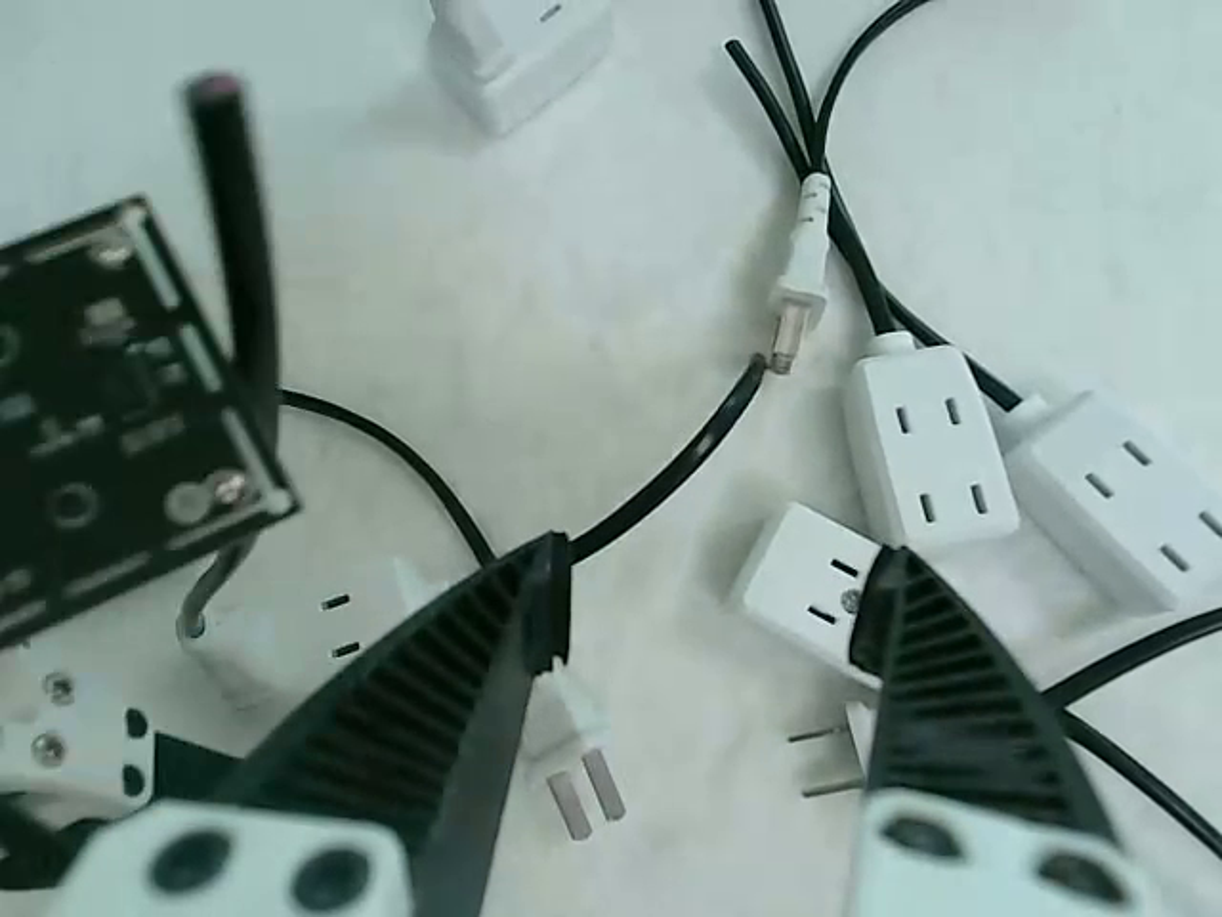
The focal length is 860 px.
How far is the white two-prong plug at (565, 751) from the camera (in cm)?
20.4
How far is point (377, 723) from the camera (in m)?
0.092
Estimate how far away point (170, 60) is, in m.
0.266
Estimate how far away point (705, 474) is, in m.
0.223
